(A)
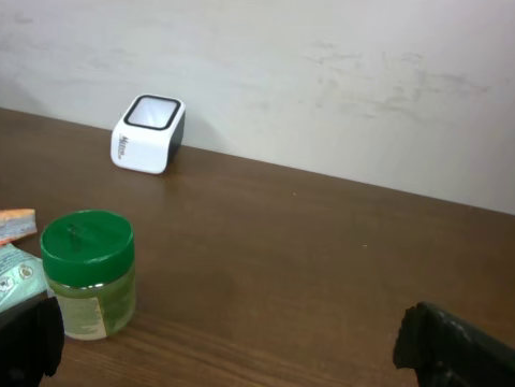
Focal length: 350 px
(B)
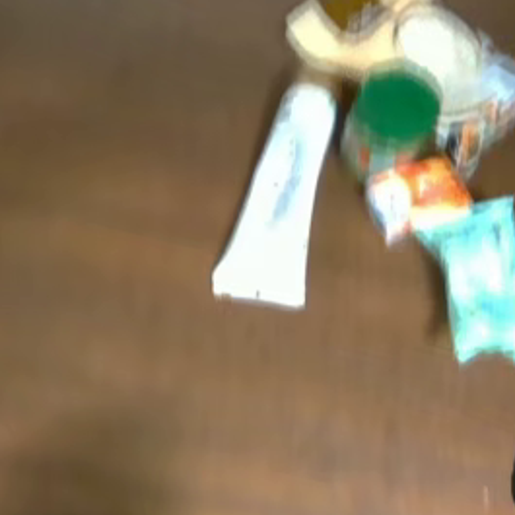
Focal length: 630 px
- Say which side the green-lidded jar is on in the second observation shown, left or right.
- right
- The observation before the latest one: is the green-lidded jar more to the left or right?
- left
